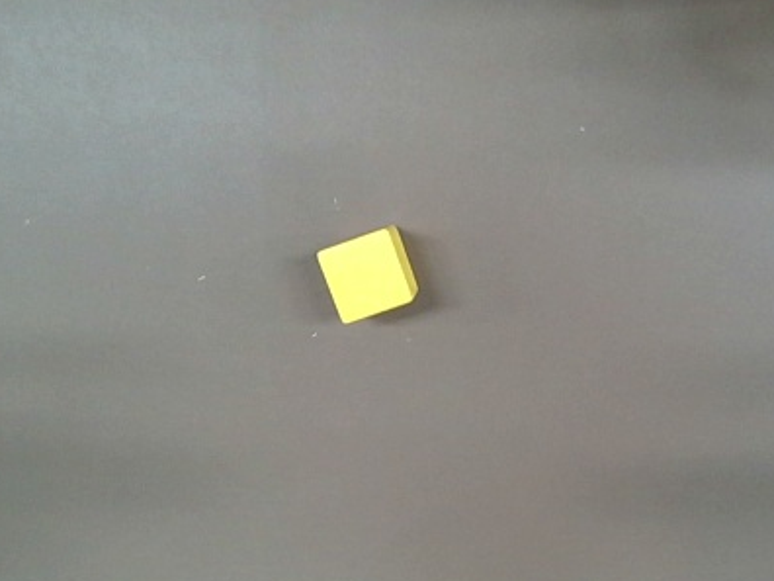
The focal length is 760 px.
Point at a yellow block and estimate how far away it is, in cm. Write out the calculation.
Location: (366, 274)
Endpoints: (329, 290), (410, 260)
Apparent size = √((410 - 329)² + (290 - 260)²) = 86 px
Actual size ≈ 5.4 cm
Distance from the camera = focal length · actual size / apparent size = 760 · 5.4 / 86 = 47.7 cm
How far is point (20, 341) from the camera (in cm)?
55.2
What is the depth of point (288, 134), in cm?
50.7
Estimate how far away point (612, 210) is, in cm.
50.6
